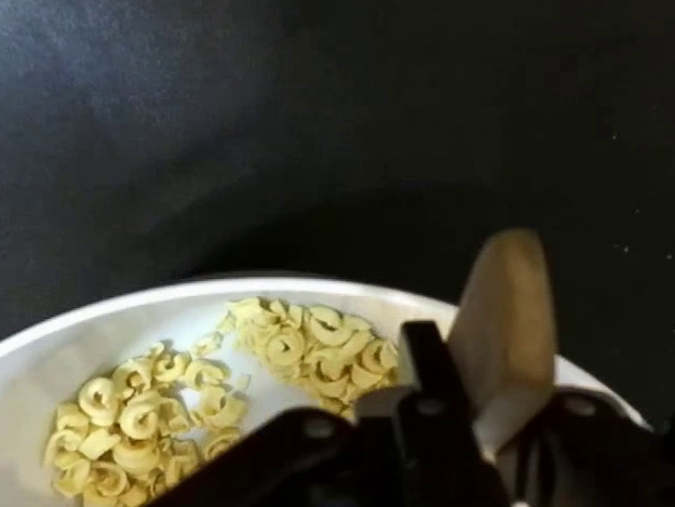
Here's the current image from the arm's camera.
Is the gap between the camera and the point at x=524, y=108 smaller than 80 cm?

Yes.

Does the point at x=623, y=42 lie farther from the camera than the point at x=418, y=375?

Yes.

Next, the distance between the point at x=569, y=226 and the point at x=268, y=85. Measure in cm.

16.4

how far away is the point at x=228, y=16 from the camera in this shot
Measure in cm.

35.6

